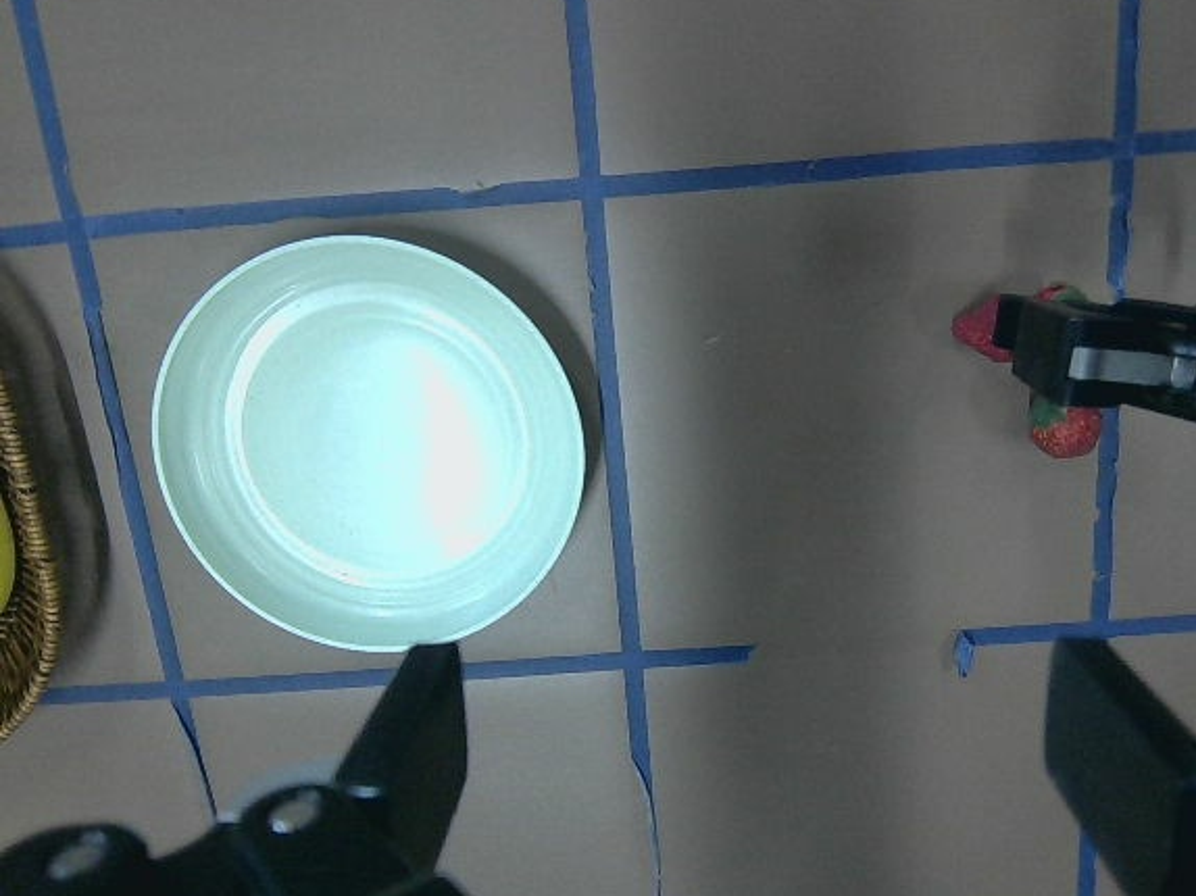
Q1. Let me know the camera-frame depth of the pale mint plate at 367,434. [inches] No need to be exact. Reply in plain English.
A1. The distance from the camera to the pale mint plate at 367,434 is 18 inches.

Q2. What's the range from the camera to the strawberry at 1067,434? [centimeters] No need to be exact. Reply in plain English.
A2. The distance between the lens and the strawberry at 1067,434 is 44 centimeters.

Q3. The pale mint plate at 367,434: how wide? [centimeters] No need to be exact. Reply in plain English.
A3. The real width of the pale mint plate at 367,434 is roughly 20 centimeters.

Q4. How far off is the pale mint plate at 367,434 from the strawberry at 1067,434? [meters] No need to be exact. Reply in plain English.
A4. distance from the strawberry at 1067,434 to the pale mint plate at 367,434 is roughly 0.32 meters

